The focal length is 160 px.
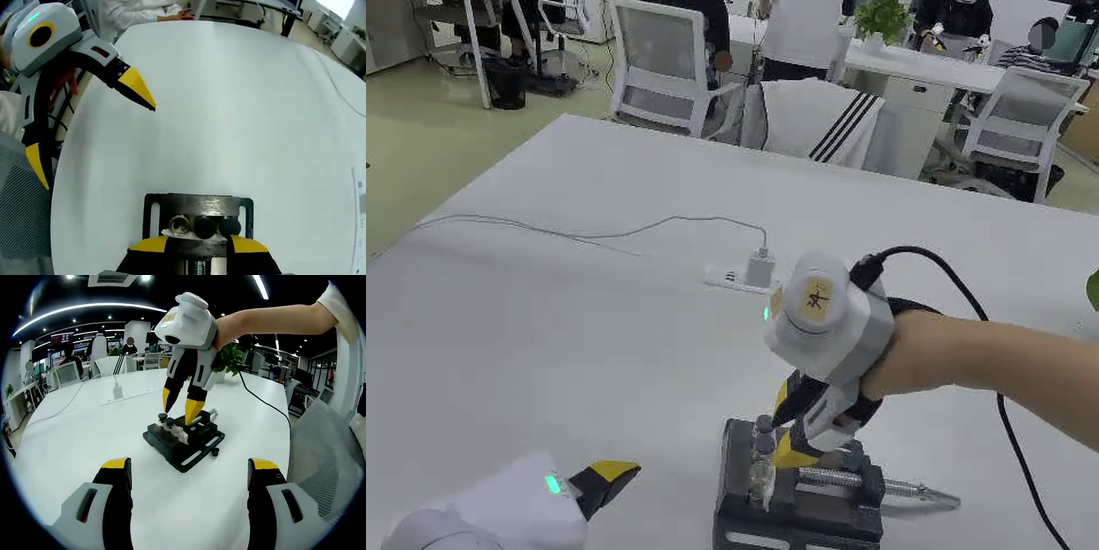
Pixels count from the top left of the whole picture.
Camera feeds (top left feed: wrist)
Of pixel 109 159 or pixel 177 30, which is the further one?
pixel 177 30

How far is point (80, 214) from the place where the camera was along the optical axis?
183 mm

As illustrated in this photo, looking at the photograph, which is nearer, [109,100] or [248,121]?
[248,121]

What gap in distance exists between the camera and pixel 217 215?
0.453 ft

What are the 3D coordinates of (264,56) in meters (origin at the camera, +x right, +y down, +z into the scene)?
(0.191, -0.205, 0.321)

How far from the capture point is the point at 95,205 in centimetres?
18.9

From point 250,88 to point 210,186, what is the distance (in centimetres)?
19.2

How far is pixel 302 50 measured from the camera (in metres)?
0.364

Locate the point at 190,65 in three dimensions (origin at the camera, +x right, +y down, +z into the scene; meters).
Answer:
(0.013, -0.147, 0.301)

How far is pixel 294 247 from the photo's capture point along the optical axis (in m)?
0.143

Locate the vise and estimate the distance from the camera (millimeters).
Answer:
(156, 203), 186 millimeters

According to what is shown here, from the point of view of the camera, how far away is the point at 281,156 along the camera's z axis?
0.207 m

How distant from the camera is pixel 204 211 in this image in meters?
0.141

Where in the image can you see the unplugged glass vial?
[180, 226]

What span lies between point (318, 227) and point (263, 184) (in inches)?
5.05

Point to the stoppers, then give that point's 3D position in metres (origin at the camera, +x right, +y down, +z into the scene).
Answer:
(204,227), at (0.018, 0.075, 0.118)

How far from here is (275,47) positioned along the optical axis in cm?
35.1

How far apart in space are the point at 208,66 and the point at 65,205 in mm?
360

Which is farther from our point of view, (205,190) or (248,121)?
(248,121)

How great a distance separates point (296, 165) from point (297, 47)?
0.440 meters
